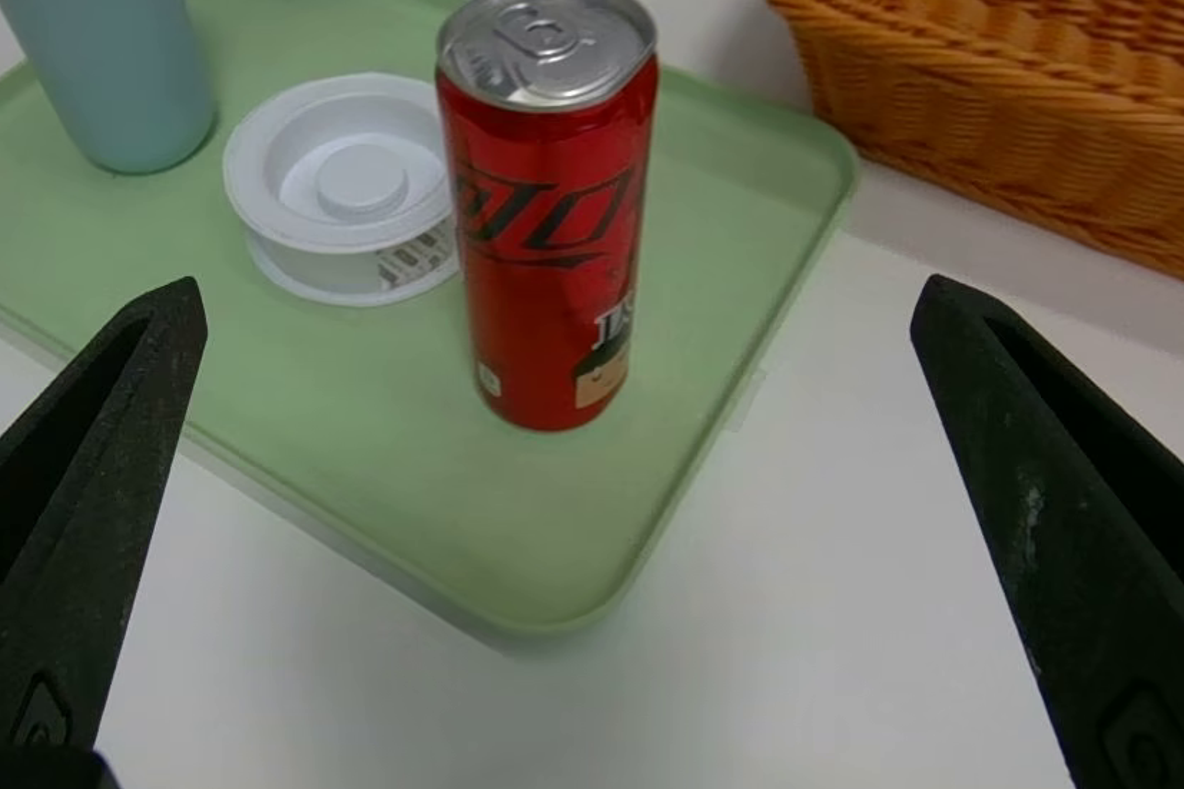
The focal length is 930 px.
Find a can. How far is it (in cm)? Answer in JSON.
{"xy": [547, 63], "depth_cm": 22.9}
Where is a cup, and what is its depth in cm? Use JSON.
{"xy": [146, 109], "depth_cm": 39.5}
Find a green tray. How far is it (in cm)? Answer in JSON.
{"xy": [508, 514], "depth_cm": 31.9}
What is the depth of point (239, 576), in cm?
31.2
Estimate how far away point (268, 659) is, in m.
0.29
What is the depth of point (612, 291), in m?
0.28
